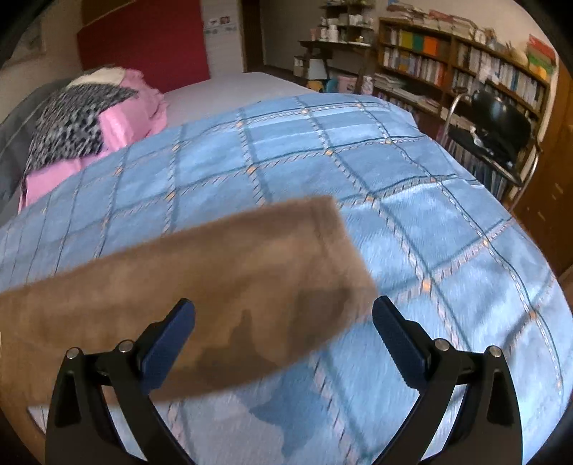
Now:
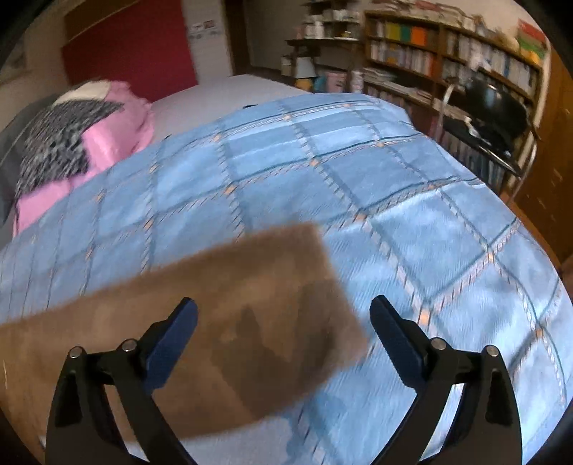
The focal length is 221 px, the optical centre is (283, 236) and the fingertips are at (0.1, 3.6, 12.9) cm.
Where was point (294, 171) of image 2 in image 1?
[310, 158]
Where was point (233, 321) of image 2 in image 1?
[254, 280]
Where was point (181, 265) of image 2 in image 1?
[205, 229]
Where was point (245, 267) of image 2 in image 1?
[268, 231]
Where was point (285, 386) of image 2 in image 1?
[300, 338]
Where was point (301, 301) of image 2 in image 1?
[319, 262]
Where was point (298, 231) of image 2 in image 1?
[317, 202]
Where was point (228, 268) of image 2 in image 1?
[251, 232]
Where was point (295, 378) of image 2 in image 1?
[311, 330]
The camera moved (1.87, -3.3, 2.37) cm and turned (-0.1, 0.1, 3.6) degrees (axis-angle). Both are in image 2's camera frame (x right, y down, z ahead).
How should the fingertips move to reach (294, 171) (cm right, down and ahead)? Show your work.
Same point in image 1: (310, 158)
Lens distortion: too large to triangulate
Depth ≈ 30.0 cm
Right of the camera ≈ 1.5 cm
Down from the camera ≈ -9.1 cm
Offset = (right, down, depth) − fingertips = (1.5, -9.1, 30.0) − (0.1, 3.6, 12.9) = (1.4, -12.7, 17.1) cm
Between the fingers? no
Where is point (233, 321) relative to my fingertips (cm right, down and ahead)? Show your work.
Same point in image 1: (254, 280)
Lens distortion: too large to triangulate
Depth ≈ 16.9 cm
Right of the camera ≈ -4.1 cm
Down from the camera ≈ 7.0 cm
Offset = (right, down, depth) − fingertips = (-4.1, 7.0, 16.9) − (0.1, 3.6, 12.9) = (-4.2, 3.4, 4.0) cm
Between the fingers? no
